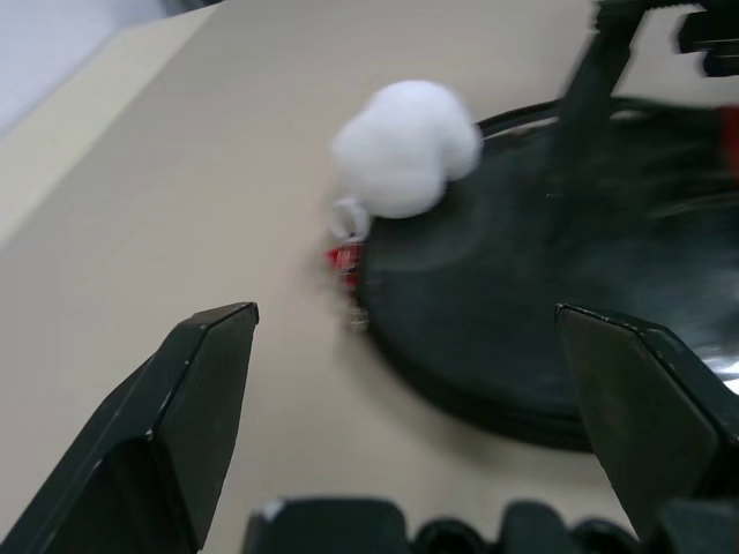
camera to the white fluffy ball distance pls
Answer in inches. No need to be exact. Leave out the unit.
7
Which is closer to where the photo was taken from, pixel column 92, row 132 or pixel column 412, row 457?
pixel column 412, row 457
